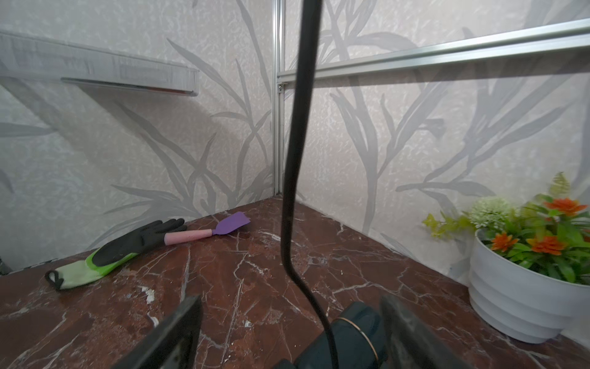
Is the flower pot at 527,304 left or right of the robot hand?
Right.
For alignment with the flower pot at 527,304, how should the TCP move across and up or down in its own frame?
Right by 12.4 in / down by 6.5 in.
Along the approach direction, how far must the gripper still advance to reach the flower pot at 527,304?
4.7 in.
